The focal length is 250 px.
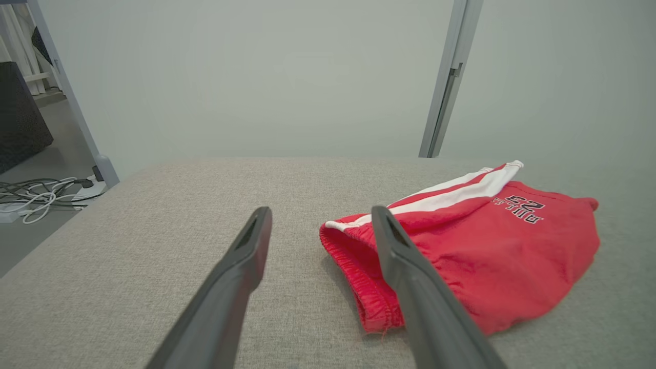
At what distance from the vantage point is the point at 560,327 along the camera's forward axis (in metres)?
0.182

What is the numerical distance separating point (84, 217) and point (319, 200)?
0.992 ft

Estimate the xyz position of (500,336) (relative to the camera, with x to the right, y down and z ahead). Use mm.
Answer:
(126, 103, 177)

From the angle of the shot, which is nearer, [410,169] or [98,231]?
[98,231]

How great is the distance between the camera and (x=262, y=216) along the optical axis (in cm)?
9.4

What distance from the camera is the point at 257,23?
0.579 m

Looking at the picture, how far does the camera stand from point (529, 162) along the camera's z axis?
791 mm

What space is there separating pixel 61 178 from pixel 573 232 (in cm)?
172.4

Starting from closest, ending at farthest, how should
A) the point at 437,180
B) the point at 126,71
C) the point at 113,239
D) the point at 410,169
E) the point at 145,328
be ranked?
the point at 145,328 < the point at 113,239 < the point at 437,180 < the point at 410,169 < the point at 126,71

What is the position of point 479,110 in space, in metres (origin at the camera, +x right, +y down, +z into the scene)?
(0.435, -0.243, 0.705)

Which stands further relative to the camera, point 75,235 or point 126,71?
point 126,71

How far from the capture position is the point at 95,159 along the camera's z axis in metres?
0.750

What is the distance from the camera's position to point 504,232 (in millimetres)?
240

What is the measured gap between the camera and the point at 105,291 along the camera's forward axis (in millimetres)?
207

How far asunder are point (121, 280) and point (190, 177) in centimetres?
19.8

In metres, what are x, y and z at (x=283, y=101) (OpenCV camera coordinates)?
(-0.117, -0.255, 0.676)

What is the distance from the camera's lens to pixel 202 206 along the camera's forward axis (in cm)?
30.7

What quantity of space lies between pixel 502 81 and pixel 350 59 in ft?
1.369

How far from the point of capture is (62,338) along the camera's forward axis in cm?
17.4

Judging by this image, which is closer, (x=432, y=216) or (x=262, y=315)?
(x=262, y=315)

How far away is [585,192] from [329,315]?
415mm

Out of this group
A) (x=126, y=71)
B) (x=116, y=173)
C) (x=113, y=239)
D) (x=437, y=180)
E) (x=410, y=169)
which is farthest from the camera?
(x=116, y=173)

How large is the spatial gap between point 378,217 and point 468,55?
2.401 feet
